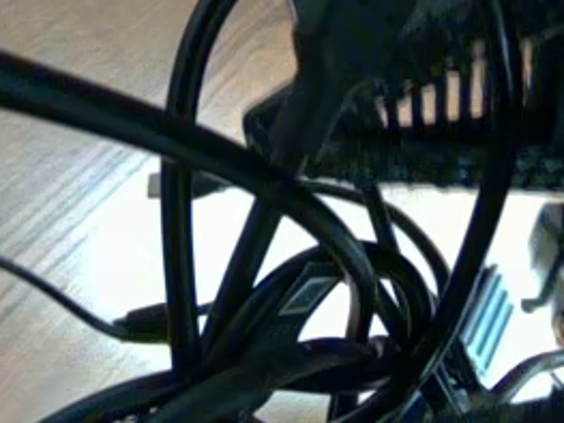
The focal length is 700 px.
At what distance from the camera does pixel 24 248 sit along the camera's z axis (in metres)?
0.347

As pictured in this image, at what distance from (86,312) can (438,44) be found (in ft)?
0.921

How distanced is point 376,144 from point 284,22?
1.256 ft

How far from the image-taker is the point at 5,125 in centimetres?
34.2

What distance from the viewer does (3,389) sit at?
13.20 inches

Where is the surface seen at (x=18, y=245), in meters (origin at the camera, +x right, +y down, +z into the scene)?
(-0.135, 0.018, 0.344)

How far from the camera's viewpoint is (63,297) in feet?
1.174

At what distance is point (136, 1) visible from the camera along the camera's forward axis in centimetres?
40.9

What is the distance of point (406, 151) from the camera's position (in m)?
0.144

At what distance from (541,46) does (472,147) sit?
0.023m

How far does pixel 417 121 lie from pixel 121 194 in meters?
0.276

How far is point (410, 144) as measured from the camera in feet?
0.472

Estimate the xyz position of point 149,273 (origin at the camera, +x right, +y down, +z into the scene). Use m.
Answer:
(-0.079, 0.037, 0.405)

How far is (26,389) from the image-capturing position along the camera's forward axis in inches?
13.56

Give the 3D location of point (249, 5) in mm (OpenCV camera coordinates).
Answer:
(-23, -142, 480)

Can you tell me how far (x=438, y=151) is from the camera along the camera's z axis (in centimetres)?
14.4

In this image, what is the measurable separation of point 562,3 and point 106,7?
31.5 cm
